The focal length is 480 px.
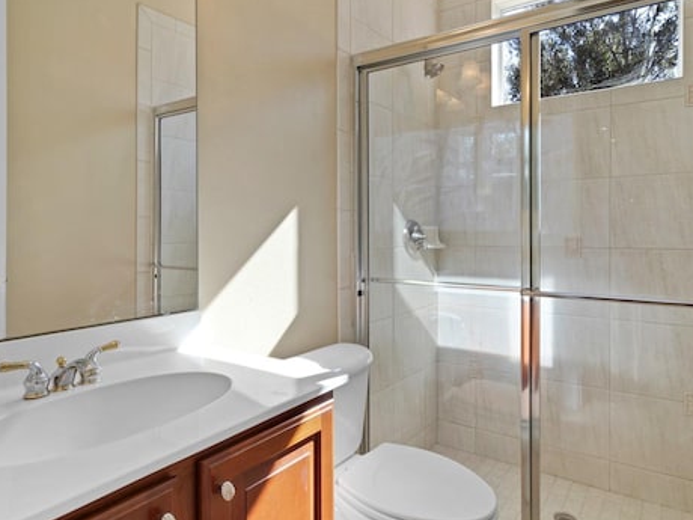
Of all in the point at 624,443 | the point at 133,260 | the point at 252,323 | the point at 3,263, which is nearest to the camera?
the point at 3,263

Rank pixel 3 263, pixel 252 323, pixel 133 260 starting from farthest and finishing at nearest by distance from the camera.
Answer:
pixel 252 323 > pixel 133 260 > pixel 3 263

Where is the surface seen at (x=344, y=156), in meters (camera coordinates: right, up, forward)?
(-0.01, 0.44, 1.98)

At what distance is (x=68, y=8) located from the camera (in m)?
1.24

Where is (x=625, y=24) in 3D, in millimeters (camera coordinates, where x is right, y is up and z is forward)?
(1048, 881, 1681)

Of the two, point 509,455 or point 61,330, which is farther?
point 509,455

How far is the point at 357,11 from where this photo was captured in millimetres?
2002

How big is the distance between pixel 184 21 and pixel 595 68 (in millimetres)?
1539

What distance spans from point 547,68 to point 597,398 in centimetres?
140

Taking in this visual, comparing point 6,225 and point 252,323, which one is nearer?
point 6,225

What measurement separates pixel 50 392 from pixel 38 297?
0.79 feet

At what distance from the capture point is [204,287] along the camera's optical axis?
1.58 metres

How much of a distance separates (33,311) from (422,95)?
5.46ft

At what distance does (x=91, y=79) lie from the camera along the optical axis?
1294 mm

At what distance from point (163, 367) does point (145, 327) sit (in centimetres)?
16

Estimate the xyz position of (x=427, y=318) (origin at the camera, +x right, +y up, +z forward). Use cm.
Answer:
(38, -27, 222)

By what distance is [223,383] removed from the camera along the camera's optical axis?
46.9 inches

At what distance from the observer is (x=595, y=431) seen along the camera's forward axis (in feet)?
6.66

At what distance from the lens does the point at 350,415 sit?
1.70 meters

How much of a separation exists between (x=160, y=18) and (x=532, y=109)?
4.30 ft

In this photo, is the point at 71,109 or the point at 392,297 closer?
the point at 71,109

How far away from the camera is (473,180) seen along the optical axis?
208 cm

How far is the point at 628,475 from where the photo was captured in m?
2.00
